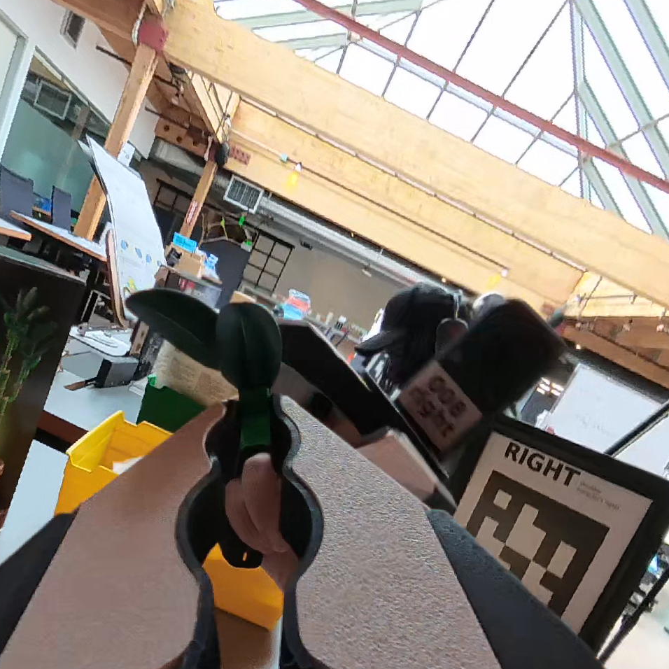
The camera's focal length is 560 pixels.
how far away is pixel (104, 376) from the camera in this shot
Roughly is fine. Spell it out.
one hundred eight centimetres
How far into the scene is pixel (35, 593), counting from the camera? Roughly is fine. Spell it out.
seven centimetres
Work out how far pixel (391, 361) is from the camera's viewpoint. Roughly is fine. Spell it out.
seventy-three centimetres
Looking at this photo, what's the depth of pixel (41, 388)? Roughly is fine. Spell it out.
forty-nine centimetres
Camera distance of pixel (304, 623)? Roughly is fine. Spell it out.
seven centimetres
Give me the range from the camera to pixel (82, 583). Roughly is fine. Spell it out.
seven centimetres
